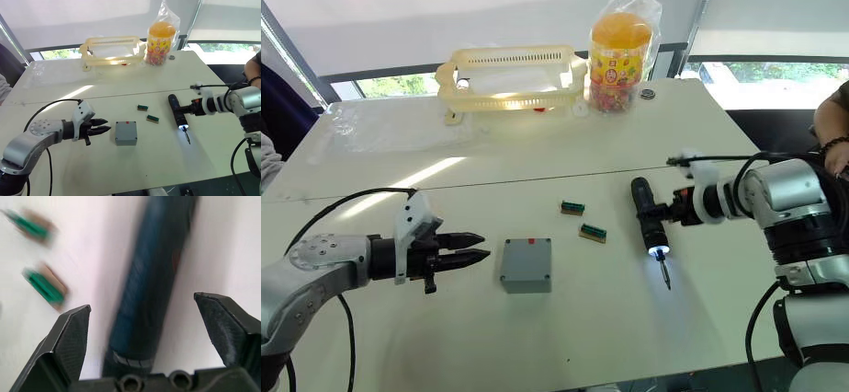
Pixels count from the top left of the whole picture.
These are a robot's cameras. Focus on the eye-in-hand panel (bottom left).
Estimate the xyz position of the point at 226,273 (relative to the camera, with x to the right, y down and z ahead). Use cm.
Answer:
(7.2, -1.5, 11.9)

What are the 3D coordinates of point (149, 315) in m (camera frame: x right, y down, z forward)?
(0.012, 0.015, 0.105)

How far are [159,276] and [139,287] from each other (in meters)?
0.015

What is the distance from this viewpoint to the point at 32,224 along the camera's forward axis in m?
0.166

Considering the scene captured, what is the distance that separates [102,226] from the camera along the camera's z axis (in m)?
0.151

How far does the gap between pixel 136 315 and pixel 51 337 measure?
0.052 metres

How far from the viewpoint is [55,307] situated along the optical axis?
159 mm

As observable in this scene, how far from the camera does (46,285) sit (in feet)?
0.500

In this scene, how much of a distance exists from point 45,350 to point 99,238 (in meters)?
0.118

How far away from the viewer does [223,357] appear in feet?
0.243

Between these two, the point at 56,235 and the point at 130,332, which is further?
the point at 56,235

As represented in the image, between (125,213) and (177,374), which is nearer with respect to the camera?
(177,374)

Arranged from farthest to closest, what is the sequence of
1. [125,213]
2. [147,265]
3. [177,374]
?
[125,213]
[147,265]
[177,374]

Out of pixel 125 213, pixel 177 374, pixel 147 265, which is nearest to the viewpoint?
pixel 177 374

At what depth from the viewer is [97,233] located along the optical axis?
0.500ft

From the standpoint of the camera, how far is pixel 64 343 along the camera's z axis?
6.7 cm

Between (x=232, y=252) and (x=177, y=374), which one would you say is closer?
(x=177, y=374)

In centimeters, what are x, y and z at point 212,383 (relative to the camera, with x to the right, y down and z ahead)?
(2.4, 2.7, 4.6)

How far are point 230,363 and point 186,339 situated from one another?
0.161 ft

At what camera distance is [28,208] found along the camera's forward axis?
0.174 metres

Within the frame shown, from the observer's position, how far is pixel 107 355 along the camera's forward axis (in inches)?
4.67

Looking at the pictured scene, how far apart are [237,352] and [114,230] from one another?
0.434 feet

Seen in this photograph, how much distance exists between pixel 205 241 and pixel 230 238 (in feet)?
0.060
